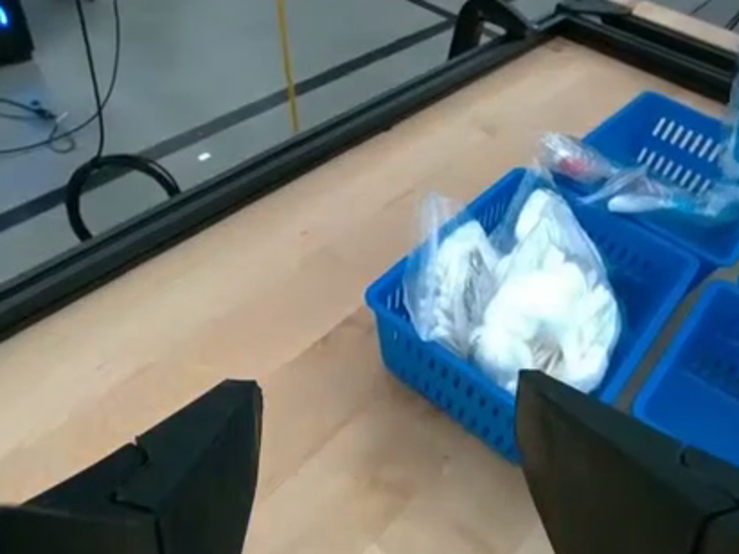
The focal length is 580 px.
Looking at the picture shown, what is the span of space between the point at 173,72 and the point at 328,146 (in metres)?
1.941

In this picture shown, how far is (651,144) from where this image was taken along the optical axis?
0.448 m

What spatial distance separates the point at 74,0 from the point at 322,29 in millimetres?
1078

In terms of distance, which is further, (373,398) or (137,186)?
(137,186)

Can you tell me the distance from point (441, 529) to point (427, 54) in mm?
2365

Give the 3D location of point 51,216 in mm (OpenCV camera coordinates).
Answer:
(-871, -165, 1536)

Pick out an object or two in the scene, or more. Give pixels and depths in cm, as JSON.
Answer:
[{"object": "crinkly white packet", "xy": [525, 301], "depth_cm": 26.0}]

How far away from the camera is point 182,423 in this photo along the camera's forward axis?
0.260 feet

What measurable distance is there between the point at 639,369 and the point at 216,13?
8.509ft

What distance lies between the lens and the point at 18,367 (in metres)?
0.282

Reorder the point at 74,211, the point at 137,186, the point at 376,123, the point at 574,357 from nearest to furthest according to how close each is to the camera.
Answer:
the point at 574,357 → the point at 376,123 → the point at 74,211 → the point at 137,186

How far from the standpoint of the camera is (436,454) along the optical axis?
0.280 metres

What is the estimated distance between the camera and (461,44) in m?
0.616

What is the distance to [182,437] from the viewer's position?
75 millimetres

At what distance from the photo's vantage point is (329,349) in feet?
1.034

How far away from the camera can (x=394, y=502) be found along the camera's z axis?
261 millimetres

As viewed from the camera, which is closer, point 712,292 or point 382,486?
point 382,486

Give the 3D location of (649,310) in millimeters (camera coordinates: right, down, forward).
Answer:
(150, 18, 320)
